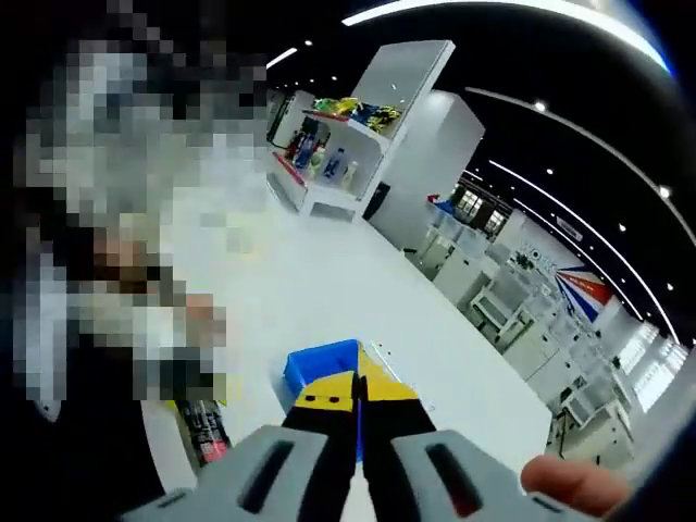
- camera-to-pixel (395, 208) distance: 2786 millimetres
- distance pixel (523, 398) to pixel (395, 208): 2491 millimetres
- farther object (pixel (482, 239) | pixel (523, 398)): Pixel (482, 239)
- viewer distance to pixel (375, 135): 1048 millimetres
- camera depth of pixel (362, 122): 1044 millimetres
- closer to viewer pixel (201, 283) vs pixel (357, 106): Pixel (201, 283)
